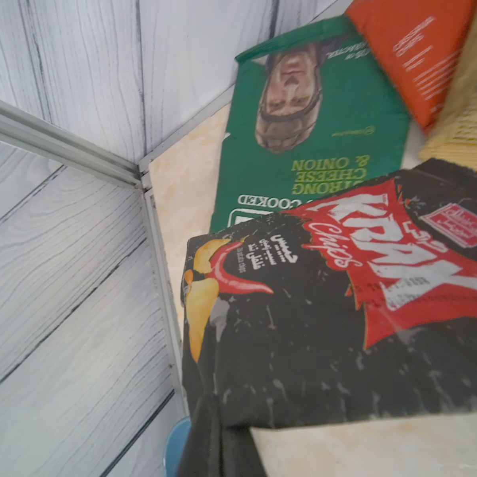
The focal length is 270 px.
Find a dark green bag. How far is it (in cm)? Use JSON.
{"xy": [317, 128], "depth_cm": 27.1}
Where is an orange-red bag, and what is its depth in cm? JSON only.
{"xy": [415, 32], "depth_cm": 22.1}
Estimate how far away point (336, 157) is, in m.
0.258
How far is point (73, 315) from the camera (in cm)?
32.3
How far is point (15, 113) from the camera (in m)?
0.298
